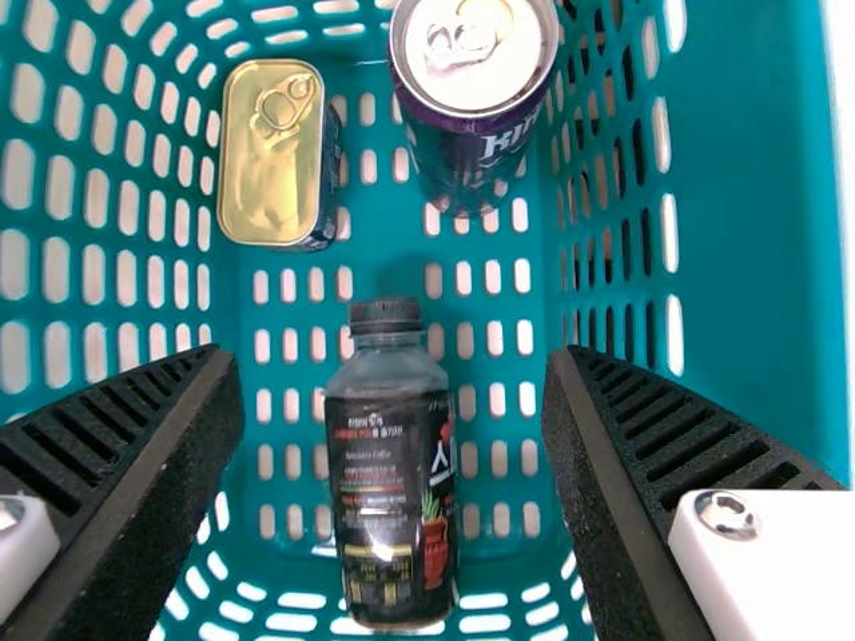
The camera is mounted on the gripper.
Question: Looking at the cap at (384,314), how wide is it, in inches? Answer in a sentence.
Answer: To grasp the cap at (384,314), the gripper must open about 0.7 inches.

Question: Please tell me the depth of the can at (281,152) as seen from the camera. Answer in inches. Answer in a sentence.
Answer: The z-distance from the camera to the can at (281,152) is 11.1 inches.

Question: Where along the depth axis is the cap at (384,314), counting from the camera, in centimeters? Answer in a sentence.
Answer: In camera coordinates, the cap at (384,314) has a depth of 26.7 centimeters.

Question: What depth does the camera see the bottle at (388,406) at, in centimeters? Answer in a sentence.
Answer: From the viewpoint of this photo, the bottle at (388,406) is 25.0 centimeters away.

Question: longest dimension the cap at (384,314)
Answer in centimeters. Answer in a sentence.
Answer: The actual length of the cap at (384,314) is close to 3.8 centimeters.

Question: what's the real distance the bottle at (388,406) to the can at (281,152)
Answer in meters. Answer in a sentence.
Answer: The actual distance between the bottle at (388,406) and the can at (281,152) is close to 0.148 meters.

